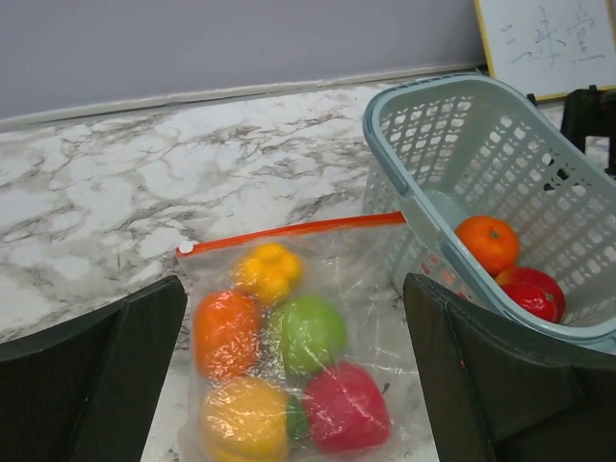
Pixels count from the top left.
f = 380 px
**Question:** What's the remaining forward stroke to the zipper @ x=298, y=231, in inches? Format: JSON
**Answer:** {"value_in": 7.6}

